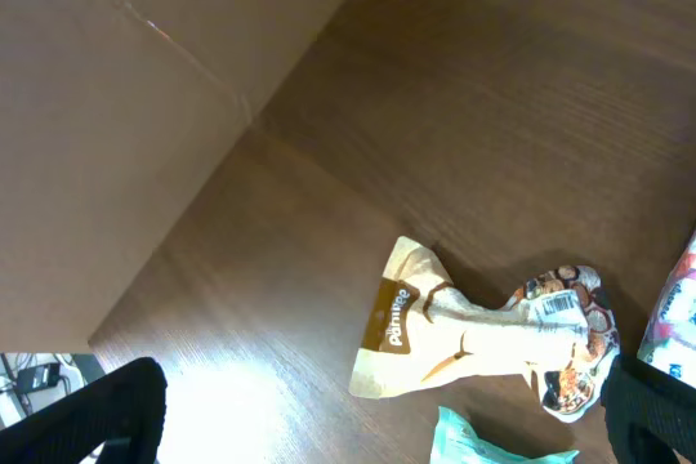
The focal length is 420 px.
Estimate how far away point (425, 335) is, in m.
0.362
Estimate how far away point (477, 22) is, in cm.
49.3
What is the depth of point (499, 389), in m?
0.368
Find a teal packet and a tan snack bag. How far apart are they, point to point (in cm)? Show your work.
Teal packet: pixel (453, 445), depth ≈ 33.9 cm
Tan snack bag: pixel (438, 340), depth ≈ 36.0 cm
Difference across the image ≈ 8.1 cm
Depth difference = 36.0 - 33.9 = 2.1 cm
Straight-line distance = √(difference across the image² + depth difference²) = √(8.1² + 2.1²) = 8.4 cm
